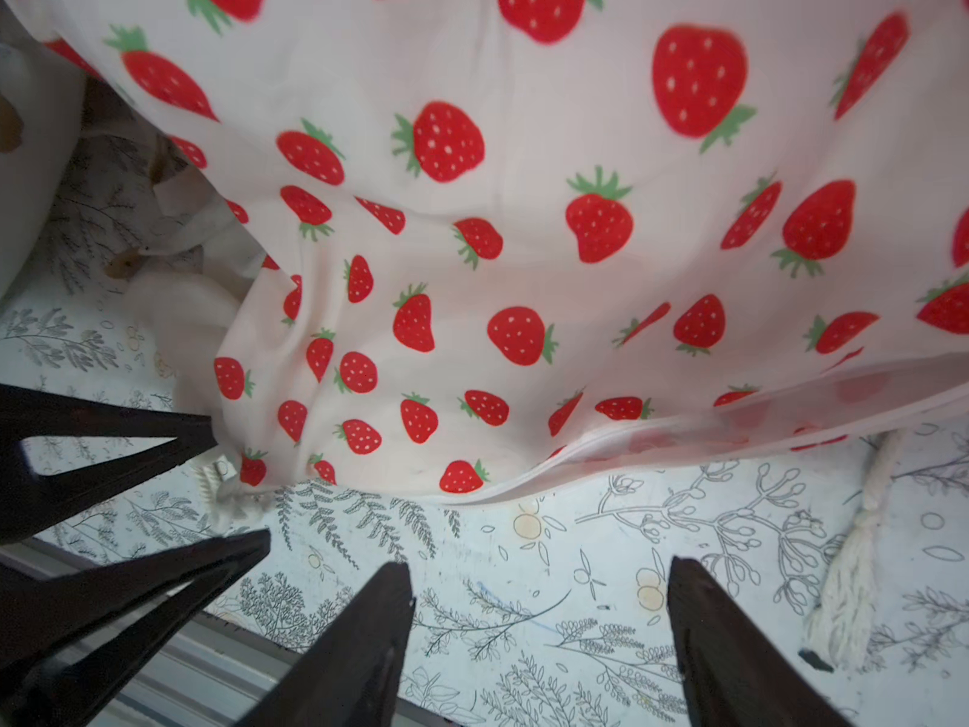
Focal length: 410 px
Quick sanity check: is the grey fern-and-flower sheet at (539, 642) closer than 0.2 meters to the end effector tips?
yes
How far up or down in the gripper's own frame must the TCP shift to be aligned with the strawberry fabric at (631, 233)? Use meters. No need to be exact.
The gripper should go 0.07 meters up.
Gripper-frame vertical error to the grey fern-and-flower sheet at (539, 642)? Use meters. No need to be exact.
It's 0.11 meters down in the gripper's frame.
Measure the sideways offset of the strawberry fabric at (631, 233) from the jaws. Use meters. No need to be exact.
0.02 meters to the right or so.
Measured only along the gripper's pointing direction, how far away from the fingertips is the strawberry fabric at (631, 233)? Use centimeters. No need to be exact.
Approx. 4 centimeters.
